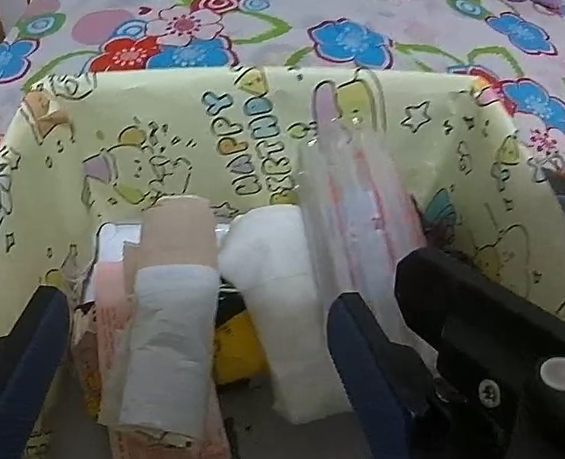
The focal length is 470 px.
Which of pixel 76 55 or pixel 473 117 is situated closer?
pixel 473 117

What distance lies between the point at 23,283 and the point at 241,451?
0.352 feet

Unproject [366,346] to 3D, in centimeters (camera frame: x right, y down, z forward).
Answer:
(1.7, 2.3, 9.0)

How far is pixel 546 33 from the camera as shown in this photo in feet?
1.446

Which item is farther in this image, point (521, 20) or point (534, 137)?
point (521, 20)

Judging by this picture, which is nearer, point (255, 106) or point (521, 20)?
point (255, 106)

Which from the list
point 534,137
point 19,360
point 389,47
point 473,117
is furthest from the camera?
point 389,47

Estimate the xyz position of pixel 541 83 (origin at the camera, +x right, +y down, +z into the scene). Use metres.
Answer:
(0.246, -0.123, 0.371)

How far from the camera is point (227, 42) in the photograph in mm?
362

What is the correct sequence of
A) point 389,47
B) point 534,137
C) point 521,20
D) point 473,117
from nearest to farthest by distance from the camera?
1. point 473,117
2. point 534,137
3. point 389,47
4. point 521,20

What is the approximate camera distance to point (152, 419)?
0.124m

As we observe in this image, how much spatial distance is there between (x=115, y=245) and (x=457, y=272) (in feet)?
0.593

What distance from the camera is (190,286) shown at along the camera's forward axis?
160 millimetres

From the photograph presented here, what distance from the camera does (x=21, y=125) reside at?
0.480ft

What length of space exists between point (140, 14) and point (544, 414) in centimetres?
43.5

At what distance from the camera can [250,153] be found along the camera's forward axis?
0.197m

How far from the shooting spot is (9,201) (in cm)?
13.4

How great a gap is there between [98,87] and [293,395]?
0.135 metres

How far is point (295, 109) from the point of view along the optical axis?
7.24 inches

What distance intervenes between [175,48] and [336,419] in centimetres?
30.2

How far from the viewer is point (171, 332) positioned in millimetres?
146

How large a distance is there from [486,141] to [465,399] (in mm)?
136

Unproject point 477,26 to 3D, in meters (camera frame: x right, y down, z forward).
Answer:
(0.211, -0.199, 0.424)
